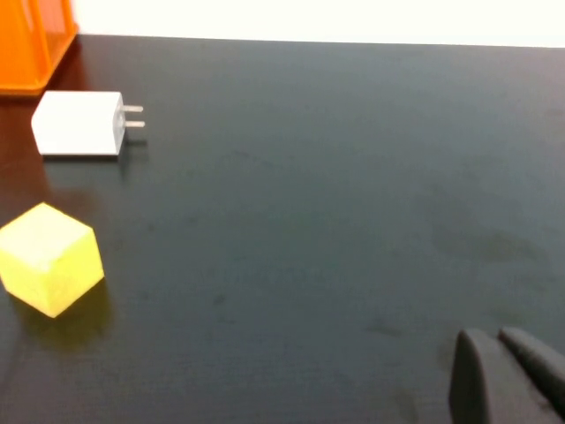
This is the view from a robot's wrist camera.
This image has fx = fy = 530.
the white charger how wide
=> I'd say 4.6 centimetres.
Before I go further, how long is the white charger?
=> About 7.7 centimetres.
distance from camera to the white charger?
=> 36.9 centimetres or so.
